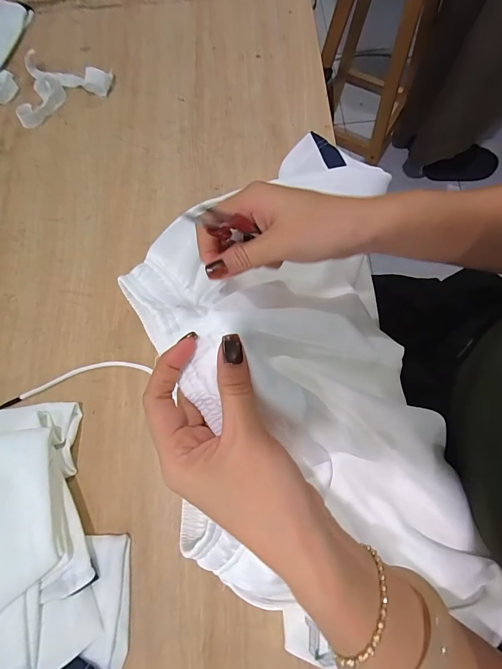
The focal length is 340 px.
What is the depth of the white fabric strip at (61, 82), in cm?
47.9
